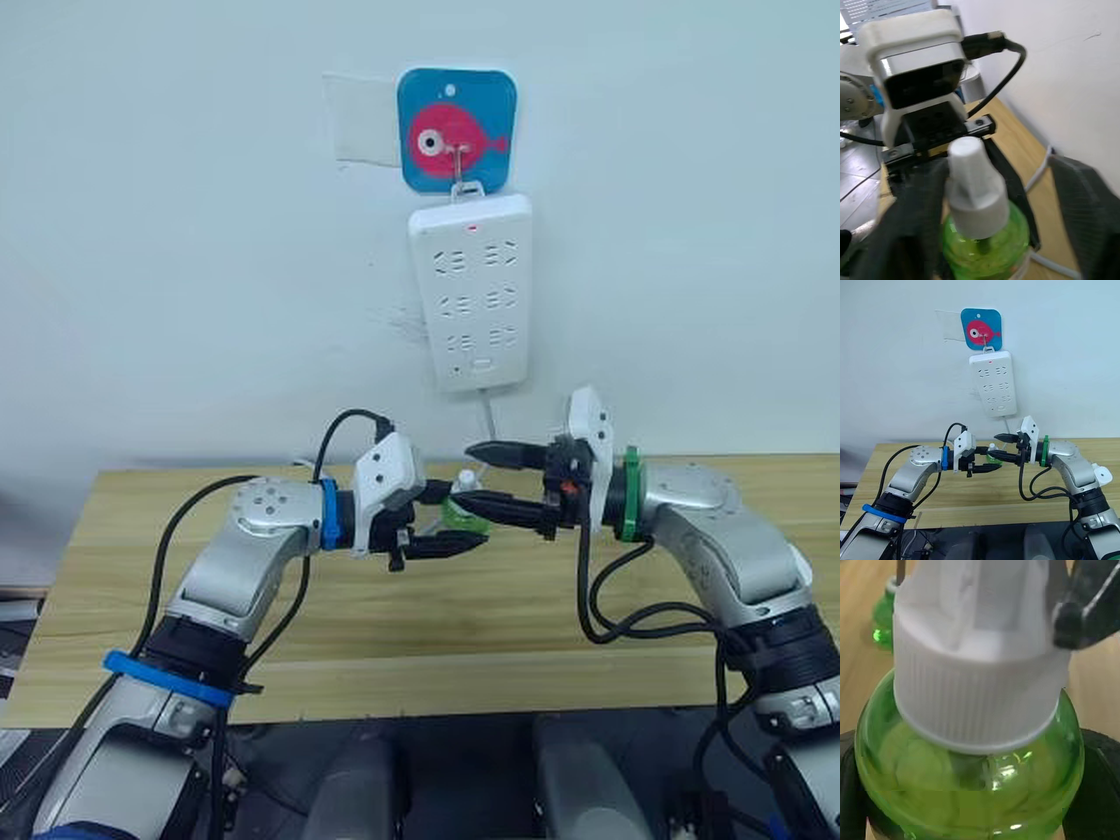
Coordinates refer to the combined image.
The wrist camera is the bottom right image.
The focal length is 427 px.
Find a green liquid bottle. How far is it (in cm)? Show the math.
Pixel: (968, 792)
Endpoints: (858, 771), (1072, 798)
Span in the image = sqrt((1072 - 858)**2 + (798 - 771)**2) = 216 px
Actual span ~ 3.6 cm
Distance from the camera = focal length * actual span / span in the image = 427 * 3.6 / 216 = 7.1 cm
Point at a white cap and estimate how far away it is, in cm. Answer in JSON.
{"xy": [981, 609], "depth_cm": 5.2}
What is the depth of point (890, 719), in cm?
6.9
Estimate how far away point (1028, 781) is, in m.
0.067
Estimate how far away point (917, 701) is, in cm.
6.1
